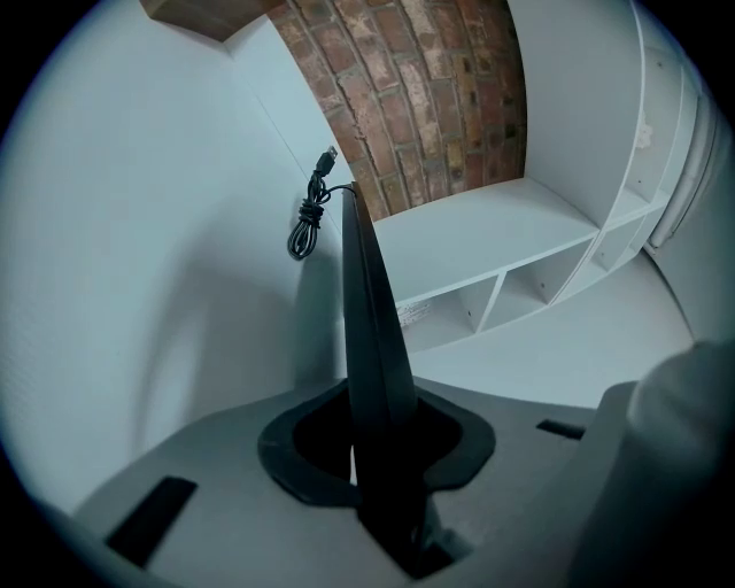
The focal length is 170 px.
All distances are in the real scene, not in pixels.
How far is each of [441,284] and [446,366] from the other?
316 millimetres

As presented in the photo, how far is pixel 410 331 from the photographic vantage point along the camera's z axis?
483mm

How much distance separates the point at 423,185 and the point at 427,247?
0.235 m

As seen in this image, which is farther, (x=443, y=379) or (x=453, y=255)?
(x=443, y=379)

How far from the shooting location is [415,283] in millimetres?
253

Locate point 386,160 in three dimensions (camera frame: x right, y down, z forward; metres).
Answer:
(0.041, -0.307, 0.342)

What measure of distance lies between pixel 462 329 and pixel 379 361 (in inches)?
17.34

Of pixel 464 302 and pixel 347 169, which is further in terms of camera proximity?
pixel 464 302

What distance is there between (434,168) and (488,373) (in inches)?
22.10

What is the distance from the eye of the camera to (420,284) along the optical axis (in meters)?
0.248

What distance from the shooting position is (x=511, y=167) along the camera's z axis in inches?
13.68

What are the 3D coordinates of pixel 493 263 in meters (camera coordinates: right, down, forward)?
(0.183, -0.043, 0.222)

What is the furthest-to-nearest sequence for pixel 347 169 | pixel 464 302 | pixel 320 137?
pixel 464 302 → pixel 347 169 → pixel 320 137

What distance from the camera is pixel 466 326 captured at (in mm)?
438

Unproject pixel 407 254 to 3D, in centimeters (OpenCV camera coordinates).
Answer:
(6.6, -6.7, 29.2)

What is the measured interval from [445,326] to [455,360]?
9.8 cm

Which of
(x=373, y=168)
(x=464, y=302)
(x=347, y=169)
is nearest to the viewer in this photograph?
(x=347, y=169)

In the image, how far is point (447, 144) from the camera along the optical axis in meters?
0.314

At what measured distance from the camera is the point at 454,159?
343 mm

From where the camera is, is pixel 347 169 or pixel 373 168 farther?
pixel 373 168

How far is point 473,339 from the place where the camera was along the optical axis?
43.4 centimetres

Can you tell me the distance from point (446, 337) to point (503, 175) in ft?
1.653

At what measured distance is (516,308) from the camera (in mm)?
414
